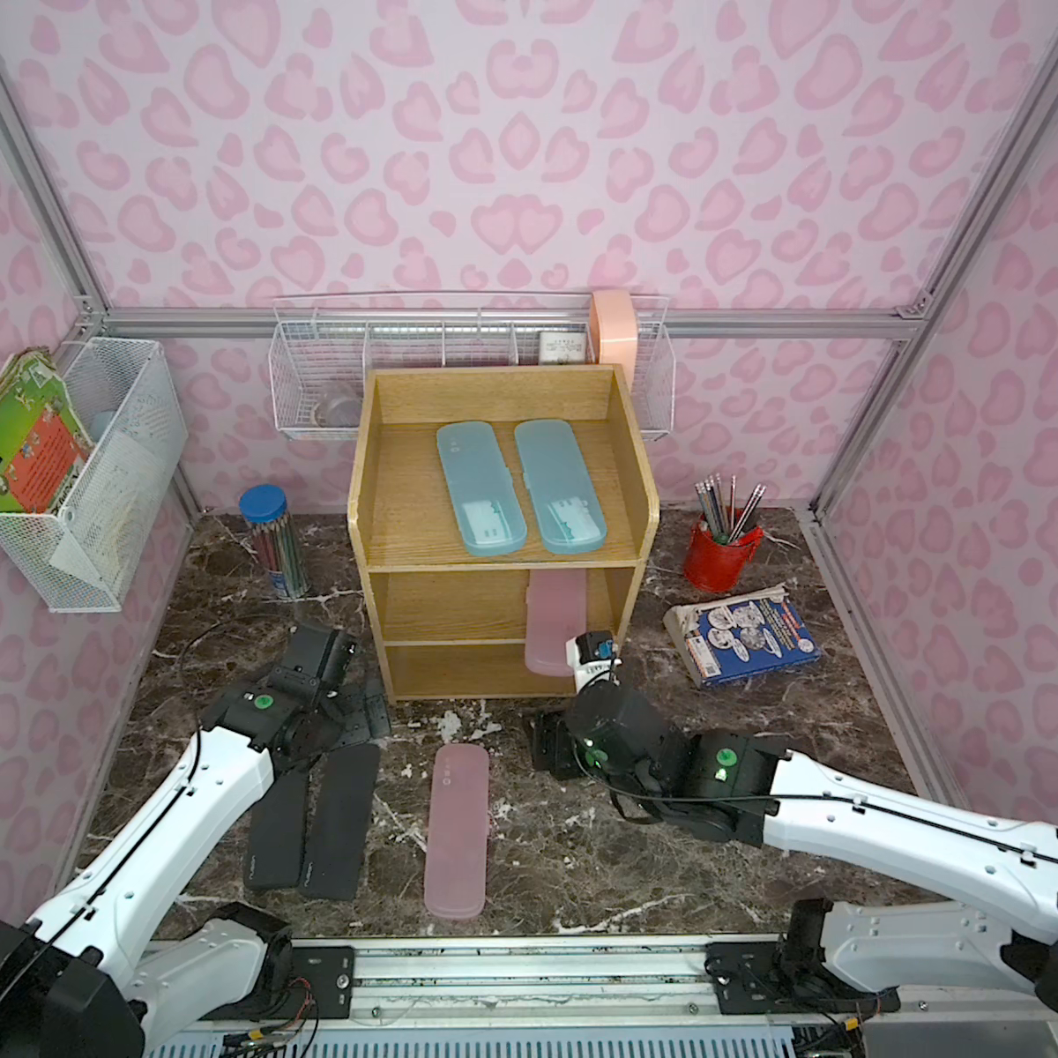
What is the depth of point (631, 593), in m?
0.781
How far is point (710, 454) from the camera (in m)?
1.189
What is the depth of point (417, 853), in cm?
84.3
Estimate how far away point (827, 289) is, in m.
0.961
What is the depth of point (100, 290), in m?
0.934
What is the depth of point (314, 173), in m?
0.848
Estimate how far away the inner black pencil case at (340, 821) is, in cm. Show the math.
Real size ≈ 9.3 cm
Edges: (305, 819), (375, 823)
Size in pixels = √((375 − 305)² + (823 − 819)²) = 70 px
Focal length ≈ 660 px
Distance = focal length × real size / size in pixels = 660 × 9.3 / 70 = 87.7 cm
